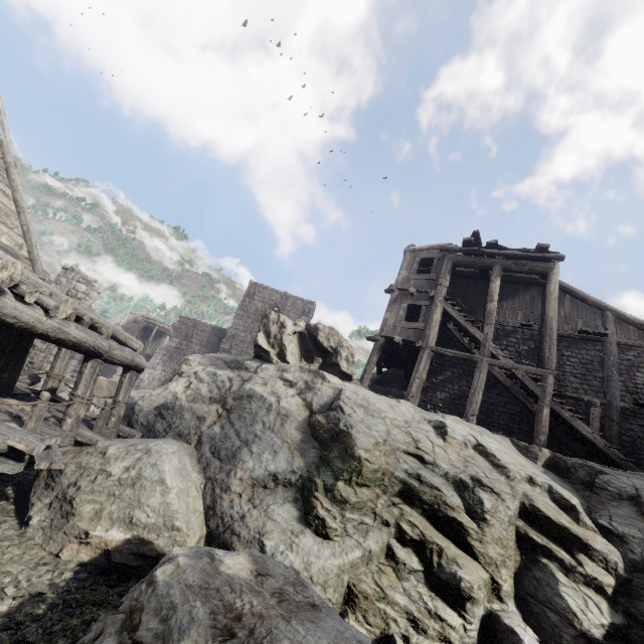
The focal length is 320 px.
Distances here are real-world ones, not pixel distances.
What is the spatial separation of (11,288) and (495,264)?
1683 centimetres

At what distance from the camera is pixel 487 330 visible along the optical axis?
14008 millimetres

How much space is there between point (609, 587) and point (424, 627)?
4.04m

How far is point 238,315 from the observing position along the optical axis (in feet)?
88.4

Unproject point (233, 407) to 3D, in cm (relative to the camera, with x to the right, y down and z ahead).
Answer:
(-280, 270, 1023)

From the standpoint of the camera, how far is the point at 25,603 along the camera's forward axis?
197 inches

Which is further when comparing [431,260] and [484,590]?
[431,260]

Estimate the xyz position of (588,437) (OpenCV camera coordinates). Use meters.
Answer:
(9.34, 4.04, 11.30)

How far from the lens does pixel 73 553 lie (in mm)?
6219

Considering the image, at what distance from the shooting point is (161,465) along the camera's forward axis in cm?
742

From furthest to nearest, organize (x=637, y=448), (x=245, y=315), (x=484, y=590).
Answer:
1. (x=245, y=315)
2. (x=637, y=448)
3. (x=484, y=590)

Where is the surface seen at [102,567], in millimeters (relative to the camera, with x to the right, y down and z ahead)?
(-4273, 4762, 6258)

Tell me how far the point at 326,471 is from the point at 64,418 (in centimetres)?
653

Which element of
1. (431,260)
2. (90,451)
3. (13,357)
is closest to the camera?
(90,451)

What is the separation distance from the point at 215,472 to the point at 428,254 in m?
14.1

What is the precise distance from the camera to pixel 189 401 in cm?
1144

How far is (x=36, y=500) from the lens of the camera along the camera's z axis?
689 cm

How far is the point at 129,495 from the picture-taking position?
689 cm

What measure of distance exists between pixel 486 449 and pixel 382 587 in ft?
14.7

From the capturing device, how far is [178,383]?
12477 mm

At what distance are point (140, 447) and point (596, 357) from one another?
1775 centimetres

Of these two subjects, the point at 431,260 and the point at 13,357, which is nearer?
the point at 13,357

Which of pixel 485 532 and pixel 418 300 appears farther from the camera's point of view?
pixel 418 300
